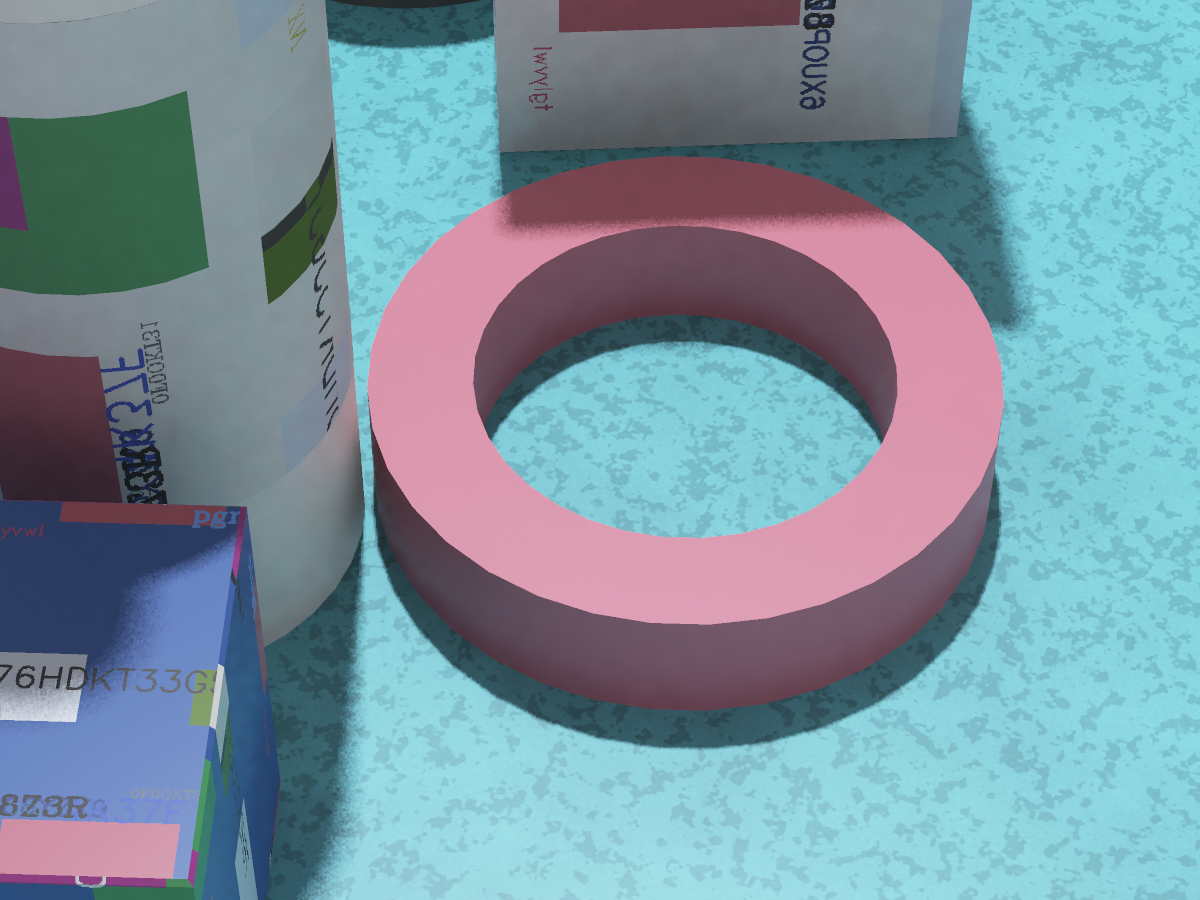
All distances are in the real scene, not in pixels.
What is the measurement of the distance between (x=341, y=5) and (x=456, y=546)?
6.79 inches

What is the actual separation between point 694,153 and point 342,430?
0.128 m

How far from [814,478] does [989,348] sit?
1.59 inches

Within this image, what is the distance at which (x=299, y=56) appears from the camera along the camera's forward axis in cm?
48.4

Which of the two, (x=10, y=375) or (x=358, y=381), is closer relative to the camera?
(x=10, y=375)

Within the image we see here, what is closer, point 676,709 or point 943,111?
point 676,709

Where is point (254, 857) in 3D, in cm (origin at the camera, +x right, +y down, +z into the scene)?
(-5.5, 6.5, 51.2)

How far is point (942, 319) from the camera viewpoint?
23.01 inches

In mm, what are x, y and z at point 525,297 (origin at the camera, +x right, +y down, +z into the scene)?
(-14, -28, 595)

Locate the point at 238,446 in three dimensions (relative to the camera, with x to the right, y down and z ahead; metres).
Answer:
(-0.059, -0.001, 0.524)

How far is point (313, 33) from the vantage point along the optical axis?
488 millimetres

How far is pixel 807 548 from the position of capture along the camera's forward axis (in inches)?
21.60

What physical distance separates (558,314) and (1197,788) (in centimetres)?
15.0

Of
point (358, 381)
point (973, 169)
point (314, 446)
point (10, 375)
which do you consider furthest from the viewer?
point (973, 169)

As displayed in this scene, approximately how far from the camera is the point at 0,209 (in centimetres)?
47.6

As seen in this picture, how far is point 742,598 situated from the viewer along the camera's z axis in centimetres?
54.1

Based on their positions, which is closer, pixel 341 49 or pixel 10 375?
pixel 10 375

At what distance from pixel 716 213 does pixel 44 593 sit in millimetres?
175

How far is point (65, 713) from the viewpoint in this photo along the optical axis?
0.463 meters

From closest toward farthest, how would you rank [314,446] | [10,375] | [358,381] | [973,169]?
1. [10,375]
2. [314,446]
3. [358,381]
4. [973,169]

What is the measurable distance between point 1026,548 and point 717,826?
3.29 inches

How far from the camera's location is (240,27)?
0.465 metres

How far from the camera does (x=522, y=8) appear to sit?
619mm
